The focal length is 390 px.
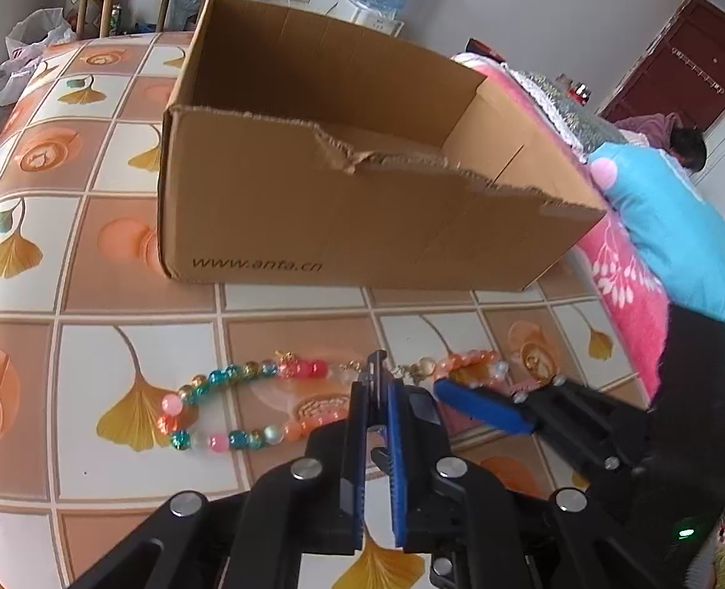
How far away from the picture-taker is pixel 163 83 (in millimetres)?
316

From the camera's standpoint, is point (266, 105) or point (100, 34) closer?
point (266, 105)

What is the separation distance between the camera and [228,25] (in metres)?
0.252

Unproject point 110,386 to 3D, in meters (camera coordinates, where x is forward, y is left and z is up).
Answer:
(0.157, 0.125, -0.045)

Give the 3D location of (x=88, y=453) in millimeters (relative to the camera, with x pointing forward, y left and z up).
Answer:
(134, 128, -72)

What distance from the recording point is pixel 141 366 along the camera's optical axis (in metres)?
0.170

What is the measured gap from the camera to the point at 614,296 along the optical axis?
1.405 ft

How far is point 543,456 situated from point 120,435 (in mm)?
266

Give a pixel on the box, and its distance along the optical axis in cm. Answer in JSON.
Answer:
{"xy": [371, 180], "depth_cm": 17.5}

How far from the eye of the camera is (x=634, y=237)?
1.639ft

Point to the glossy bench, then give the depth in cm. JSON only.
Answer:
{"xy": [132, 306], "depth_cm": 18.6}

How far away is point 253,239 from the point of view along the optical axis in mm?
192

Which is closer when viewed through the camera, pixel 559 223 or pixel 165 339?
pixel 165 339

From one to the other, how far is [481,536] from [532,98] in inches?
34.43

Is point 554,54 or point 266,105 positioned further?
point 554,54

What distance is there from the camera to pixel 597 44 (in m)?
1.857

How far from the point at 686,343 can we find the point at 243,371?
209 mm

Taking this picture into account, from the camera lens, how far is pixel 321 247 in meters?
0.211

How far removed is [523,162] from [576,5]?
7.818 feet
